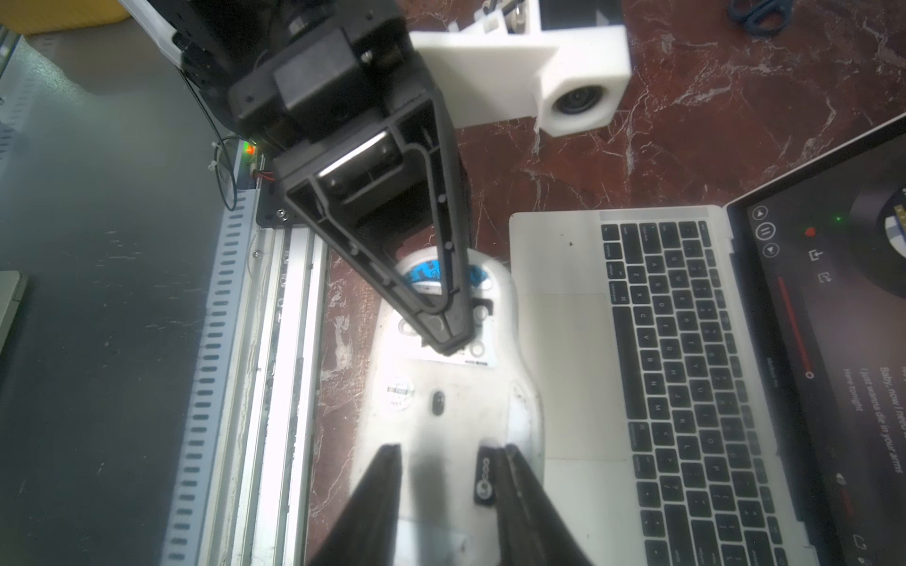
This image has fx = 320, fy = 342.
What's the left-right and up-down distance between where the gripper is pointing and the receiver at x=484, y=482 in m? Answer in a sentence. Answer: Move 0.012m to the right and 0.009m down to align with the receiver at x=484, y=482.
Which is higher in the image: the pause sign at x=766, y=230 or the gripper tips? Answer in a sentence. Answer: The pause sign at x=766, y=230 is higher in the image.
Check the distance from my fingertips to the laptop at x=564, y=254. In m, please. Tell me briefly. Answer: Estimated at 0.269m.
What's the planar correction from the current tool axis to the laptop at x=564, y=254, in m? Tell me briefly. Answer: You'd move 0.119m to the right and 0.037m down.
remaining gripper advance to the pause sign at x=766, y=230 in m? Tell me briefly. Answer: It's 0.210m.
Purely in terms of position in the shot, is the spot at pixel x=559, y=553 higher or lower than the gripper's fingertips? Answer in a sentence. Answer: The spot at pixel x=559, y=553 is lower in the shot.
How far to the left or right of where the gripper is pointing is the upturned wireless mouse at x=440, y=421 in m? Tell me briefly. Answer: 0.002m to the left or so.
